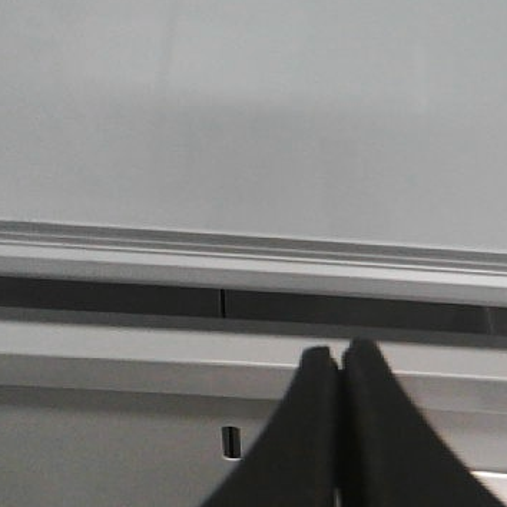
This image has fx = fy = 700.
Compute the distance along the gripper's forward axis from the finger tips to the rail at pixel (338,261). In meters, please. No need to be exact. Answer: 0.11 m
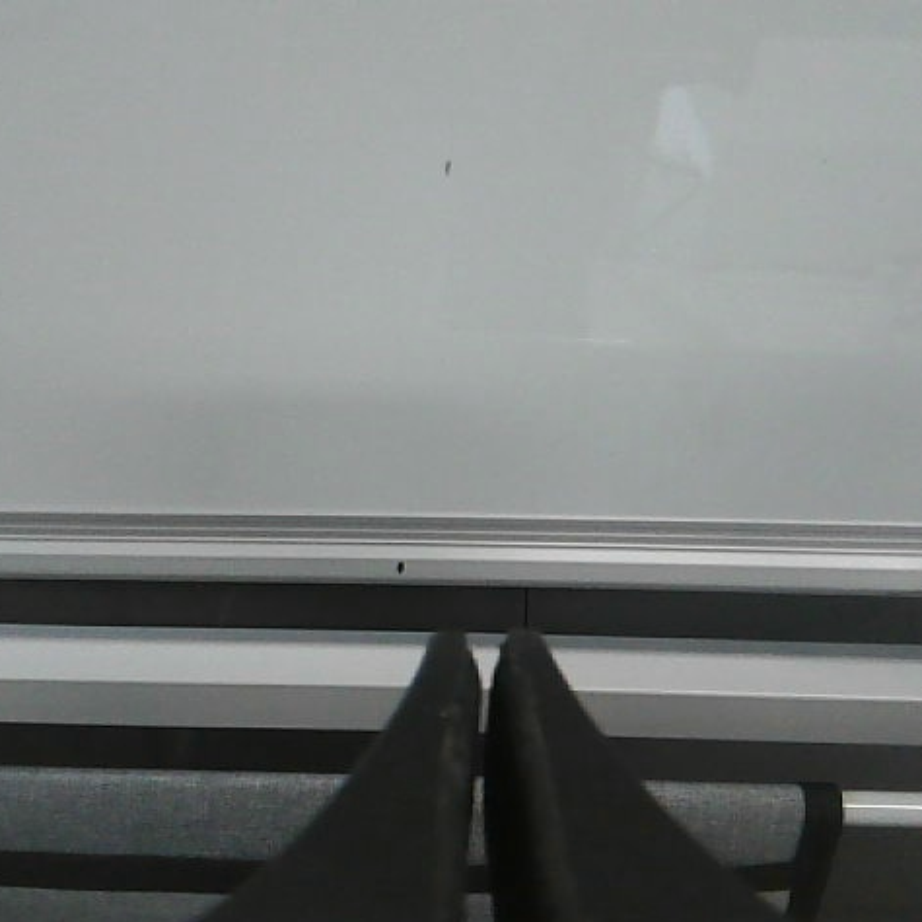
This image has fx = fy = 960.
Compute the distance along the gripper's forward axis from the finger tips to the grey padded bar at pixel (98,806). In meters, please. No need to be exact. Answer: 0.11 m
